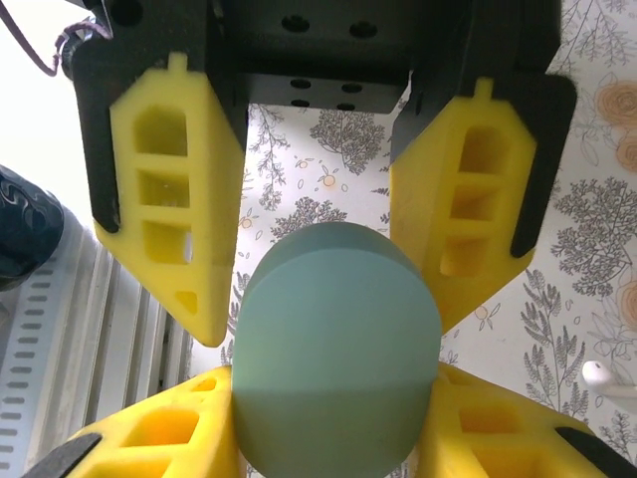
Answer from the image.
What's the depth to the white earbud @ (607, 376) (millimeters)? 222
How far does the surface at (76, 205) lie from the point of view of this shot (millimeters)? 332
Tell me the depth offset from the surface at (320, 439) to the surface at (465, 350). Report lengths in millimeters. 175
Is the surface at (333, 453) farther from the camera than the surface at (25, 275), or is it the other way around? surface at (25, 275)
